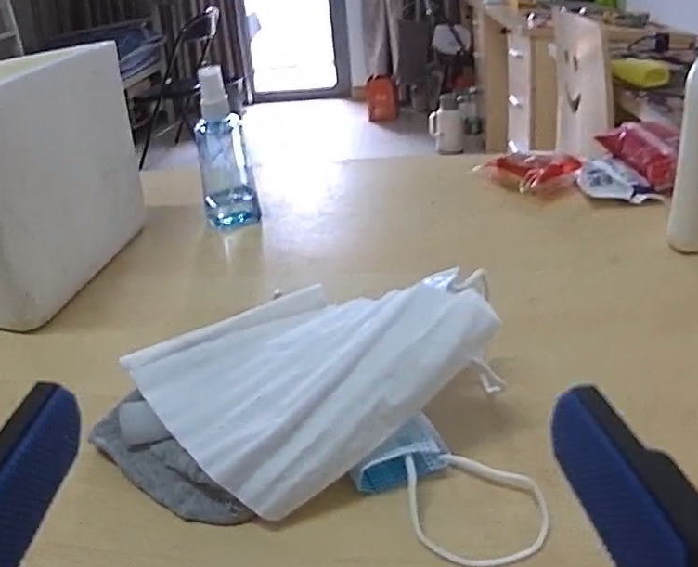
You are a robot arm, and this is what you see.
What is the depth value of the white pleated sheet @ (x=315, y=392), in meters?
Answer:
around 0.220 meters
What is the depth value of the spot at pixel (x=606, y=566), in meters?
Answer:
around 0.182 meters
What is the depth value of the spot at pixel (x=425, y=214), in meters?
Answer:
around 0.450 meters
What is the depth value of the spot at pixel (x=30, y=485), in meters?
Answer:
around 0.084 meters
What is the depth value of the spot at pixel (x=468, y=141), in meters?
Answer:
around 2.669 meters
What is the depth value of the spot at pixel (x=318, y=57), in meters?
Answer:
around 3.674 meters
